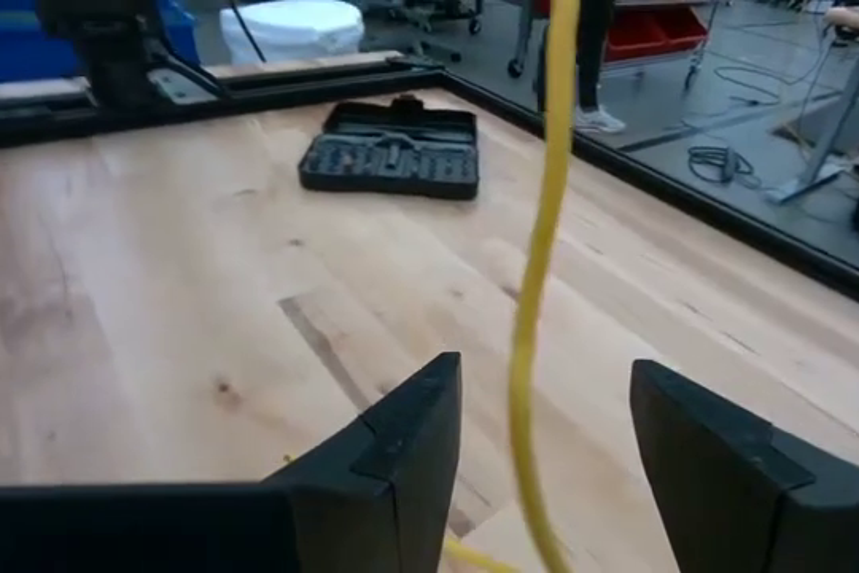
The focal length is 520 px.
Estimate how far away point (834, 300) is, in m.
0.402
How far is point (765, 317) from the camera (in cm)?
37.4
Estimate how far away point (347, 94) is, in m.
0.634
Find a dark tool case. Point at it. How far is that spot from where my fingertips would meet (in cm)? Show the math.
Where the fingertips would meet: at (552, 377), depth ≈ 10.9 cm
Dark tool case: at (398, 150), depth ≈ 48.7 cm
Ahead = object depth − fingertip depth = 48.7 − 10.9 = 37.8 cm
Right of the fingertips ≈ -10.9 cm
Down from the fingertips ≈ -14.9 cm
Total distance = √(ahead² + right² + down²) = √(37.8² + (-10.9)² + (-14.9)²) = 42.1 cm
